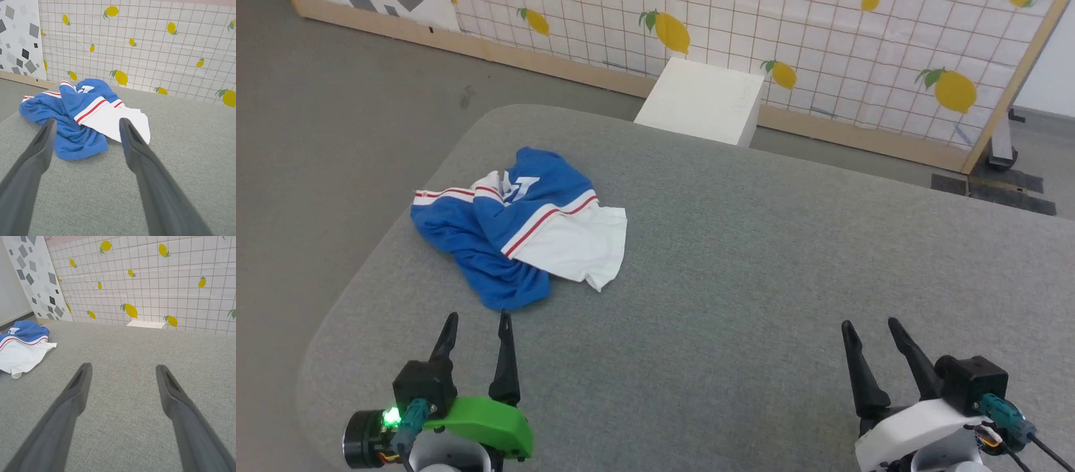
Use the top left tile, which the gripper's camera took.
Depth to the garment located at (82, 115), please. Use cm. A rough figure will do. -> 28cm.
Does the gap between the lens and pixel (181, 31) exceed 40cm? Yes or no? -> Yes.
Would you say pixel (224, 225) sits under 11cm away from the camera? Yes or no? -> No.
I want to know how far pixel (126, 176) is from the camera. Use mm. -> 246mm.
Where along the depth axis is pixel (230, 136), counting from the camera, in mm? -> 359mm.
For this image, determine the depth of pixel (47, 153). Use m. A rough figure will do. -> 0.08m.
